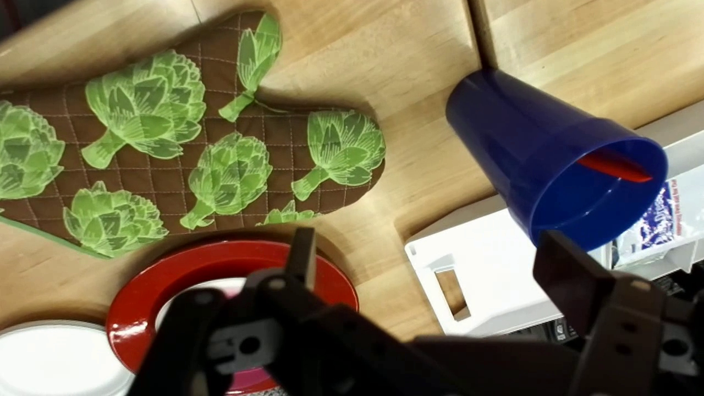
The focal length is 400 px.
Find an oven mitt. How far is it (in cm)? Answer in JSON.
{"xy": [220, 143], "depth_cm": 29.7}
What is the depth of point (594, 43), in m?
0.351
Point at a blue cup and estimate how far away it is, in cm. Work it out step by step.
Position in the image: (542, 148)
Edge pixels: (519, 225), (572, 106)
Span in pixels = √((572 - 519)² + (225 - 106)²) = 130 px
Physical span ≈ 8.4 cm
Depth = focal length · physical span / span in pixels = 400 · 8.4 / 130 = 25.8 cm
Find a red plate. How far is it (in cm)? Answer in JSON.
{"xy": [135, 308], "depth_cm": 38.7}
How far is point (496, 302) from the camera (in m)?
0.536
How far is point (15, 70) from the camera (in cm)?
26.8
